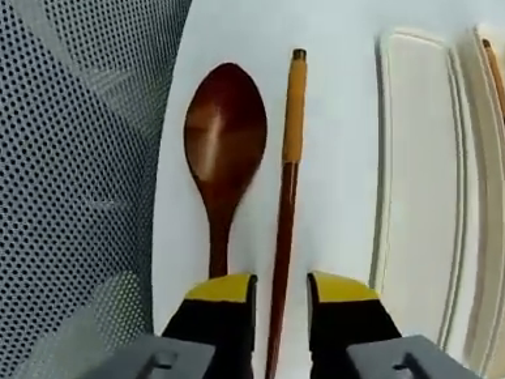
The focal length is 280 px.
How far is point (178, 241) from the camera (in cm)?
12.8
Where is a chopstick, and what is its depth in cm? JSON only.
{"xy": [296, 80], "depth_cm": 14.3}
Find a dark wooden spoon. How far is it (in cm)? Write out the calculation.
Pixel: (225, 133)
Opposite edges: (191, 169), (256, 169)
Size in the image = 256 - 191 = 65 px
Actual size ≈ 3.1 cm
Distance = focal length × actual size / size in the image = 280 × 3.1 / 65 = 13.4 cm
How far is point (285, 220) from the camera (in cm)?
13.0
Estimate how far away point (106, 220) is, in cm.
12.7
